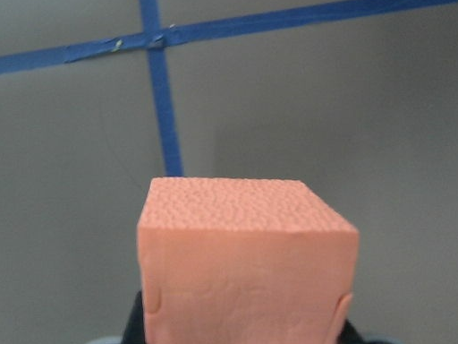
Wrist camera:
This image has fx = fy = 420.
Right now, the block at 247,261 is 5 cm from the gripper tips.
